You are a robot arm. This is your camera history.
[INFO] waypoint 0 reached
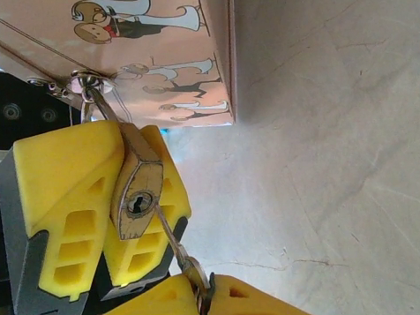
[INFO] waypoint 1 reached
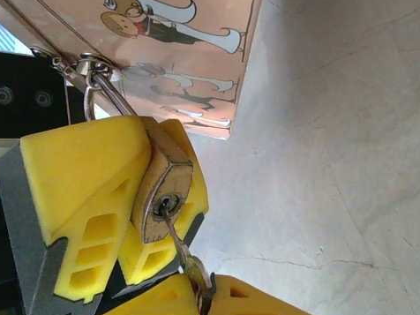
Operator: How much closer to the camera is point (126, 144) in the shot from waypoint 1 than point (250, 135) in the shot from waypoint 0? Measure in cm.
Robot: 14.7 cm.
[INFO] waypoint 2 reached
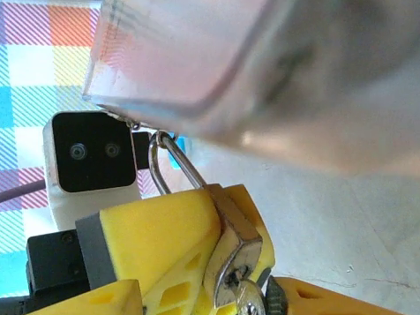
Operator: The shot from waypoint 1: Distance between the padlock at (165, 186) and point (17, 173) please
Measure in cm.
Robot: 4.7 cm.
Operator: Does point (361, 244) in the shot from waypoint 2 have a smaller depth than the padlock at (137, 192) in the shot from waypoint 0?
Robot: No.
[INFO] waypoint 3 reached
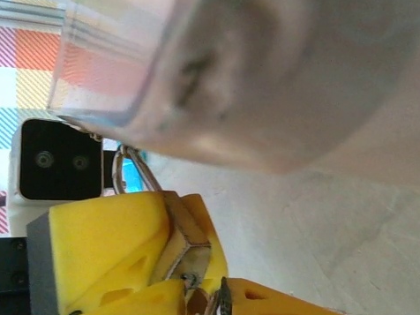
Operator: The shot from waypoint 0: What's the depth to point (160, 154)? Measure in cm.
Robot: 10.9 cm.
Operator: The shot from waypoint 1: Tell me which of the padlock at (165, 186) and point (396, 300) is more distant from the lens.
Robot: Point (396, 300).
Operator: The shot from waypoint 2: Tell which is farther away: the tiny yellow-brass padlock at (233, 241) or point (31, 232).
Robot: Point (31, 232).
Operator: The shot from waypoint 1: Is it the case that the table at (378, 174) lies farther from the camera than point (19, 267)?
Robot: Yes.
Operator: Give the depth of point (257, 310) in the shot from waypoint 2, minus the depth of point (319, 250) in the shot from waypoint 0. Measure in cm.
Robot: -7.4 cm.
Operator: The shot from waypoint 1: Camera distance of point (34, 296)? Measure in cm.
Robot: 9.9 cm.
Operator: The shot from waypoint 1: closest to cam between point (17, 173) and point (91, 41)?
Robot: Point (17, 173).
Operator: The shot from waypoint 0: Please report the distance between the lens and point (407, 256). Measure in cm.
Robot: 12.8 cm.
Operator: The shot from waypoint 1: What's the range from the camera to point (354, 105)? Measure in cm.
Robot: 18.6 cm.
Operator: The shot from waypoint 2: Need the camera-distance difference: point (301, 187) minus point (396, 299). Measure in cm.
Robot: 6.3 cm.
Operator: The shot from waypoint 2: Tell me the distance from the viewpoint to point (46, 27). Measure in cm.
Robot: 74.5 cm.
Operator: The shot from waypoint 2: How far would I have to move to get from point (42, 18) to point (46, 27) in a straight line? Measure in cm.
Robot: 2.0 cm.
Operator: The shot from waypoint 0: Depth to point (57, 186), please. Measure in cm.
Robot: 9.9 cm.
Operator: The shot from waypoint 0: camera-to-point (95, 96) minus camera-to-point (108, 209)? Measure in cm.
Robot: 2.7 cm.
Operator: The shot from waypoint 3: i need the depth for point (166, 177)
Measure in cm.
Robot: 36.3 cm.
